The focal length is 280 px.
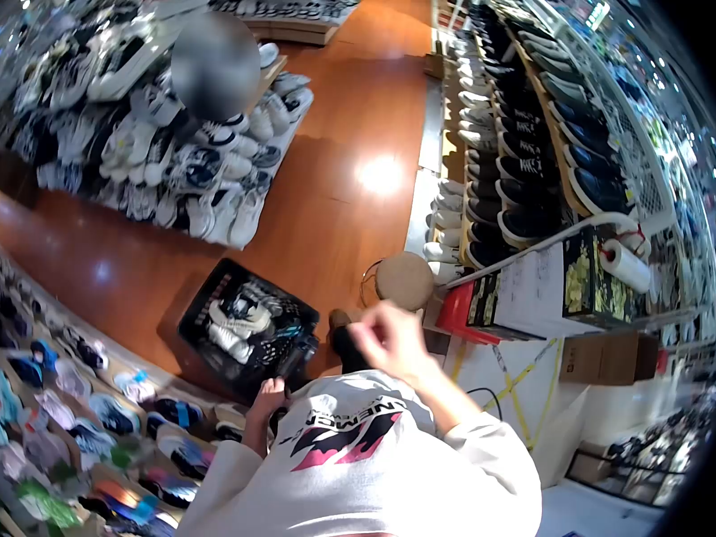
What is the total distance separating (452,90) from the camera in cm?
164.2

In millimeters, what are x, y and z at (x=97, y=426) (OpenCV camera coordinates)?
(-862, 558, 486)

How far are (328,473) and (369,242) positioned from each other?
126.4 centimetres

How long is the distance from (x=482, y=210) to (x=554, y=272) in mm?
485

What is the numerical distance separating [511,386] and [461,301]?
2.289ft

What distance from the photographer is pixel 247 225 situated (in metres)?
0.991

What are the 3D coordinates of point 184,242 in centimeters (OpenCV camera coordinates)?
(-99.4, -15.2, 134.7)

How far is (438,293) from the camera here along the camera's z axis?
4.475 feet

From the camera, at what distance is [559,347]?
1.427 m

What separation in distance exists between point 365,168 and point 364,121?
14.62 inches

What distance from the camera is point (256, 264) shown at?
1.315 metres

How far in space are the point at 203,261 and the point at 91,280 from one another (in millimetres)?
1157

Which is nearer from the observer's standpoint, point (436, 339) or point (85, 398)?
point (85, 398)

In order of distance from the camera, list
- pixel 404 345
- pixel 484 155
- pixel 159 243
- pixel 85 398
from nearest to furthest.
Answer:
pixel 404 345, pixel 85 398, pixel 484 155, pixel 159 243

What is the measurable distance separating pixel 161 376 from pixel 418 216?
155.7cm

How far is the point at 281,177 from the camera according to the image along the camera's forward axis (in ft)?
4.719

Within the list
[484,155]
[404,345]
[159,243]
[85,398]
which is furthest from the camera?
[159,243]

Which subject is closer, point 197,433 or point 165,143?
point 165,143

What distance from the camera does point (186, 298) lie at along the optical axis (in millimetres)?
1180

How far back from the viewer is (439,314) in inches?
54.95

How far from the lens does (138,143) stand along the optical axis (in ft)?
1.913

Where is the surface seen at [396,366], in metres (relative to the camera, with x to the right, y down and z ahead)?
(0.049, 0.119, 0.319)

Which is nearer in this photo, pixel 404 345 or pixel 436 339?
pixel 404 345
